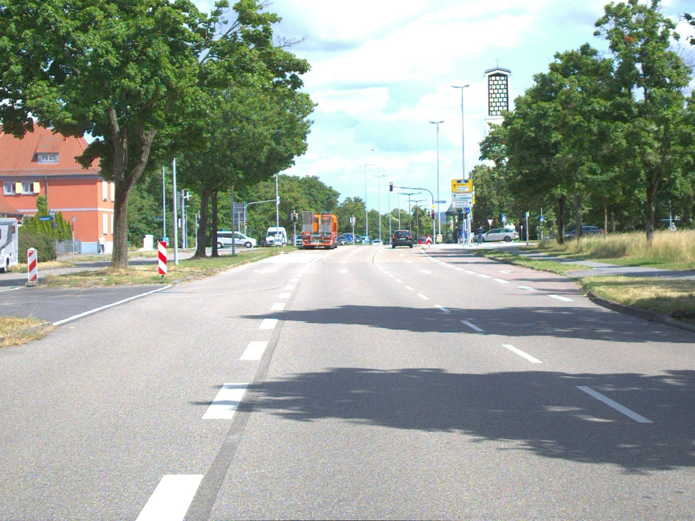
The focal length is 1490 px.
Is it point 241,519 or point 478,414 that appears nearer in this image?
point 241,519

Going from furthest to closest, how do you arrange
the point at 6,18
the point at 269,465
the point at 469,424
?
1. the point at 6,18
2. the point at 469,424
3. the point at 269,465

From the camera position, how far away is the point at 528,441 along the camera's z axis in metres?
11.6

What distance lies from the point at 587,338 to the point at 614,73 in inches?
2184

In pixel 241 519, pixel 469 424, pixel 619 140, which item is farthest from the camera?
pixel 619 140

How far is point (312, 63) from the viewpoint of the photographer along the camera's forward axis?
170ft

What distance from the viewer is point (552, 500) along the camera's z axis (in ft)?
29.5

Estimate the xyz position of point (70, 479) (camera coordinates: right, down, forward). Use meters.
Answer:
(-1.77, 1.40, 9.53)

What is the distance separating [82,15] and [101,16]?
0.71 meters

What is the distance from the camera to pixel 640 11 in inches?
2917

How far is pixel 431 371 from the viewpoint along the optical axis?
17475 millimetres

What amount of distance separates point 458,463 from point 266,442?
5.69 feet

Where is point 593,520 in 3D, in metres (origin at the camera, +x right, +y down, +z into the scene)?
(1.38, 1.45, 8.39)

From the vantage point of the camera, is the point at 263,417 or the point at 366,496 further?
the point at 263,417

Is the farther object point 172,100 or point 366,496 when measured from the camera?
point 172,100

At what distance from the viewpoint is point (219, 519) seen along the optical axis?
8335 mm

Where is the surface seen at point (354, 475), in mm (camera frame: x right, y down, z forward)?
(45, 1419, 9878)

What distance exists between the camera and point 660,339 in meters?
23.1

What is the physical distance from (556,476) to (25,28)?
40205mm

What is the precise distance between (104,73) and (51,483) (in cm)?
4203

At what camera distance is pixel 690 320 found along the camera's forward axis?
26433mm

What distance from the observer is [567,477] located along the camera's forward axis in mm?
9980

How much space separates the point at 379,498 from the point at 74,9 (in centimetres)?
4200
